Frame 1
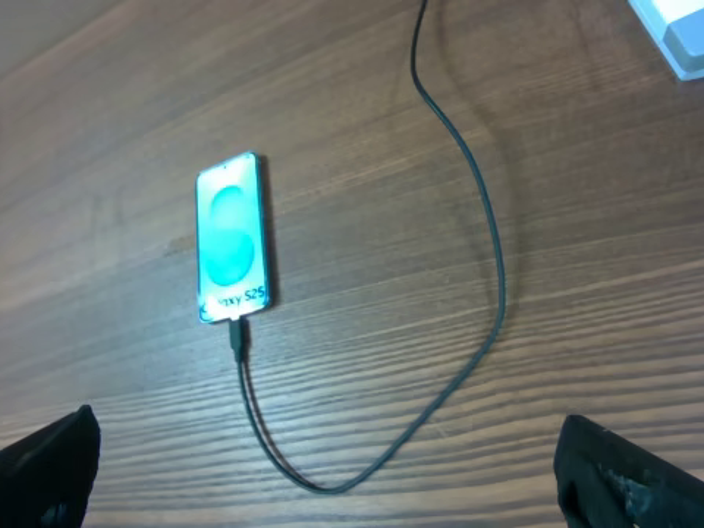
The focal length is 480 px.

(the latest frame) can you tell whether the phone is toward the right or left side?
left
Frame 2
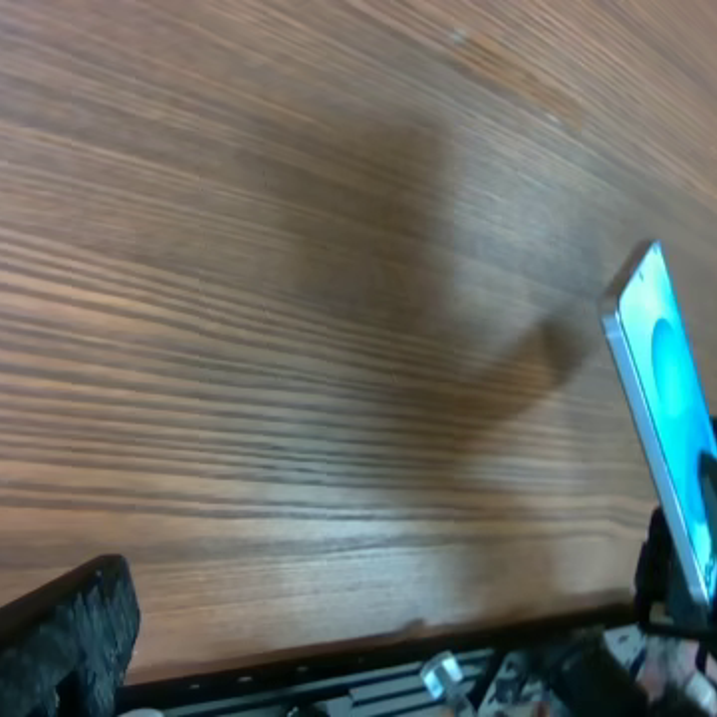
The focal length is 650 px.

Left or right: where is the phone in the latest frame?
right
